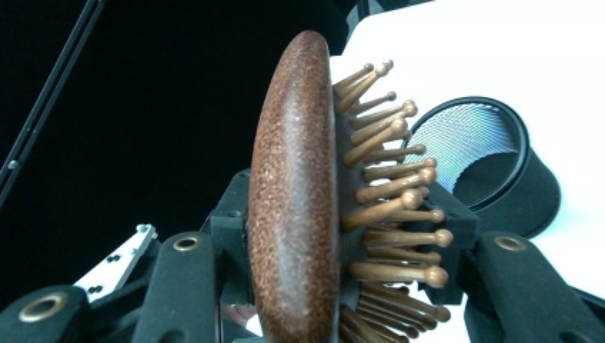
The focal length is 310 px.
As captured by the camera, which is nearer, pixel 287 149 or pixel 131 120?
pixel 287 149

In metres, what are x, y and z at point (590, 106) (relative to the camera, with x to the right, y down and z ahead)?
(0.233, -0.052, 0.249)

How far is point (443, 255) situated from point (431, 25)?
1.504ft

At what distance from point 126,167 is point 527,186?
118.2 cm

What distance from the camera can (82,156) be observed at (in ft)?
3.29

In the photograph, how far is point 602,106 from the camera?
0.24m

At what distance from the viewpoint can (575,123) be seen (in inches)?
9.89

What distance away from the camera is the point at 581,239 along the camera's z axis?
223 mm

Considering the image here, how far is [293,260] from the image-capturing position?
5.6 cm

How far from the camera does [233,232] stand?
2.93 inches

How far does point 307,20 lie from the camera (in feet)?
4.60

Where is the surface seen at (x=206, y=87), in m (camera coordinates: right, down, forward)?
(-0.372, -0.322, 1.202)

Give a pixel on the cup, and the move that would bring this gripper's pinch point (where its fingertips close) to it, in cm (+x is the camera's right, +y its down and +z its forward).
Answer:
(478, 160), offset (15.8, -1.6, 17.9)

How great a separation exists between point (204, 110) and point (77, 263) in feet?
2.31

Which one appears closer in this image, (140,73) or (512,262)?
(512,262)

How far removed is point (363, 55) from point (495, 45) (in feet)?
0.70

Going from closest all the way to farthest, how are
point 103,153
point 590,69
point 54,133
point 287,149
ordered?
point 287,149 → point 590,69 → point 54,133 → point 103,153

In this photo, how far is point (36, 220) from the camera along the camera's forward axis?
966 millimetres
